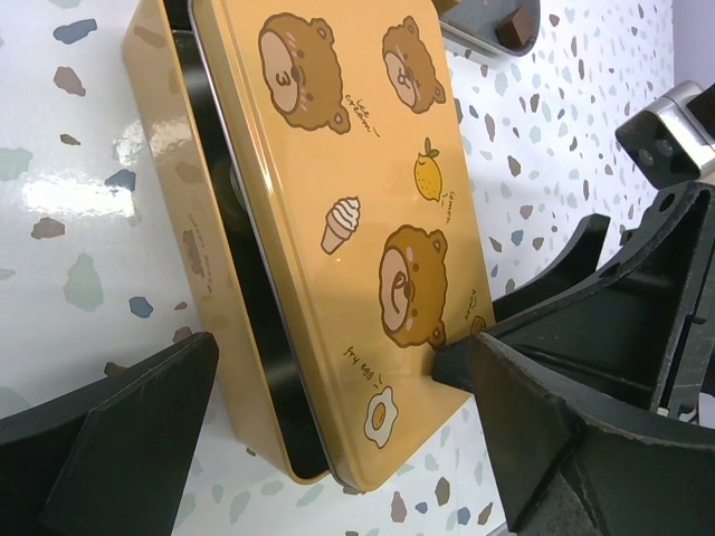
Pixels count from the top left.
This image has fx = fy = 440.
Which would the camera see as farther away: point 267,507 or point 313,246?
point 267,507
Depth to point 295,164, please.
5.7 inches
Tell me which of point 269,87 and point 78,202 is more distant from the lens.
point 78,202
